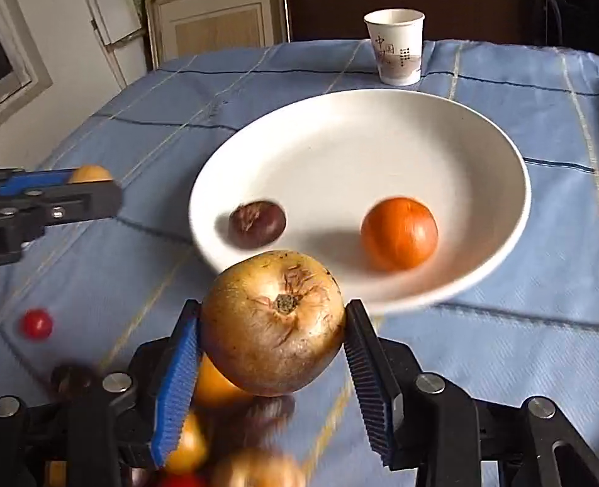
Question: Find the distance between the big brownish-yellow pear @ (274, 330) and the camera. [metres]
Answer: 0.11 m

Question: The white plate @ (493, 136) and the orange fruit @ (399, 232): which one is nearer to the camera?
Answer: the orange fruit

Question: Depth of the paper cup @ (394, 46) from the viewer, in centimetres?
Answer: 40 cm

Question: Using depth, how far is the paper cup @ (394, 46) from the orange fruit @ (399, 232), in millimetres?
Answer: 289 mm

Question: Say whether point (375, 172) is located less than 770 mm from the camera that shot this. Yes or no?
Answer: yes

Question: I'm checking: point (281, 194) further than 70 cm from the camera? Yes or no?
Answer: no

